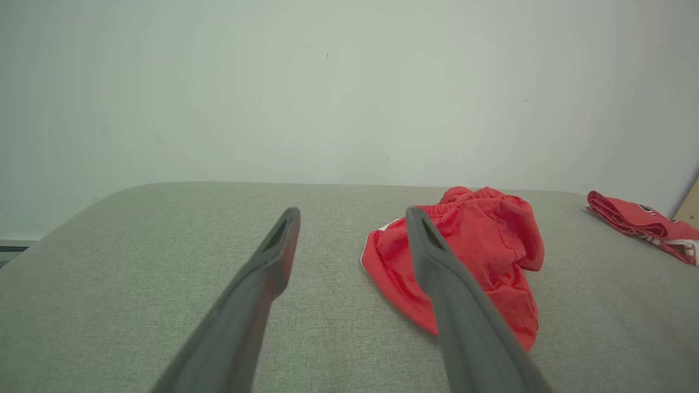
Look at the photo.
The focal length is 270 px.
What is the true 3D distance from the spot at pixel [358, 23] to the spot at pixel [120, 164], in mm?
674 mm.
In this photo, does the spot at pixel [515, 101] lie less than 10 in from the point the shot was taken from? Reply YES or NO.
NO.
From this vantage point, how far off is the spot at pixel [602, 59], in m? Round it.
0.68 m.
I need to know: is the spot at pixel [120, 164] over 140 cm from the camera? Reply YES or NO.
NO.
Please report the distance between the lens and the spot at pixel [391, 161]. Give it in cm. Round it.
73 cm.
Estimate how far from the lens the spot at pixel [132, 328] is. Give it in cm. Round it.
20 cm.
